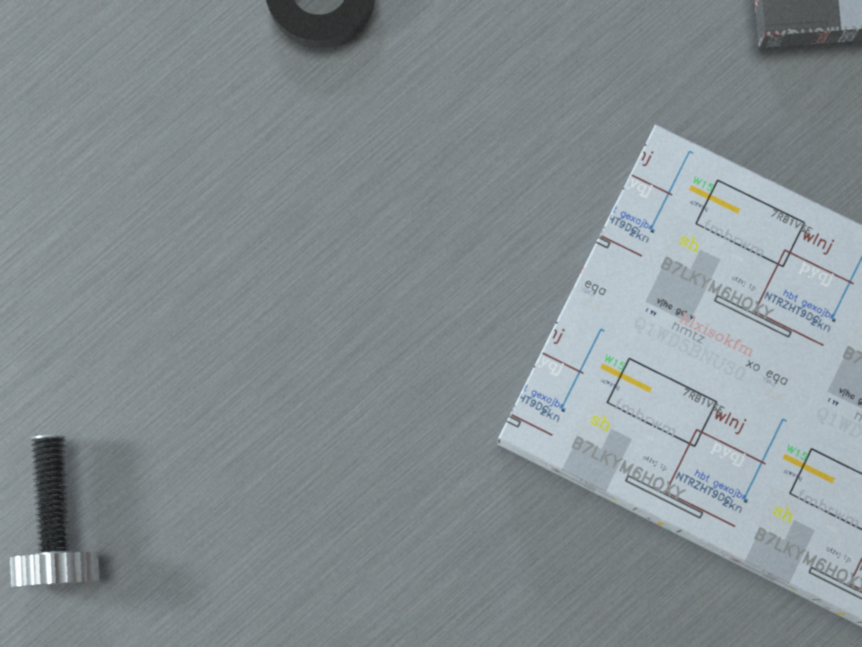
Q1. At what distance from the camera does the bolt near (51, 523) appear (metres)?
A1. about 1.33m

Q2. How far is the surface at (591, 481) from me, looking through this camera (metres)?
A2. about 1.31m

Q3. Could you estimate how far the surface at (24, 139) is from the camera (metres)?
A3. about 1.39m

